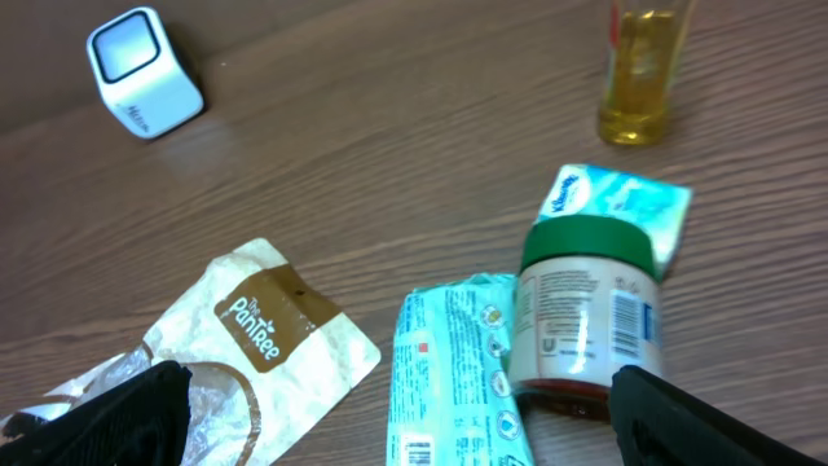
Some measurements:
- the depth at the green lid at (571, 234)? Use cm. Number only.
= 20.0
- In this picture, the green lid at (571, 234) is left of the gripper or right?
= right
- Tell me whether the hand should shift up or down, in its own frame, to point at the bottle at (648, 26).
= up
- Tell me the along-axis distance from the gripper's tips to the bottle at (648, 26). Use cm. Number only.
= 18.3
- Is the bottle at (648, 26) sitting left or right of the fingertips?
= right
